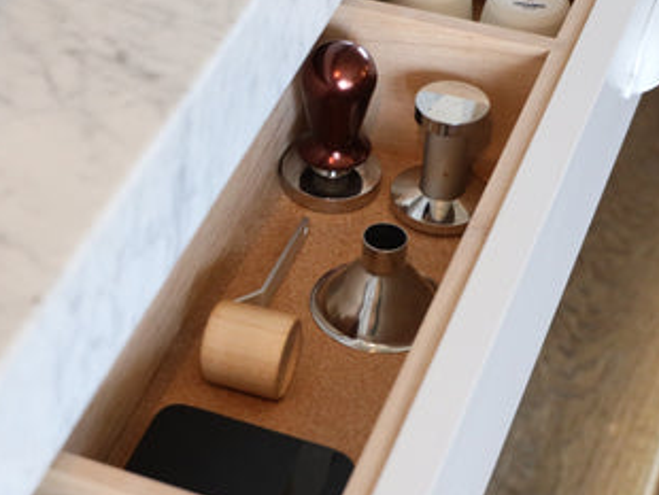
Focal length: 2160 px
estimated 3D distance, the copper coffee tamper at [334, 132] to the stainless steel funnel at [375, 296] ... 107 millimetres.
depth of the copper coffee tamper at [334, 132] ... 1231 millimetres.
the stainless steel funnel depth value ... 1179 millimetres.
the coffee distributor tool at [256, 334] range from camera ... 1137 millimetres.
pixel [381, 260] distance from lens ... 1150 millimetres.
lens-to-pixel [258, 479] distance ... 1102 millimetres.
pixel [111, 489] depth from viewpoint ... 965 millimetres.
estimated 3D distance, pixel [258, 479] to the coffee distributor tool at [256, 334] ... 80 millimetres.
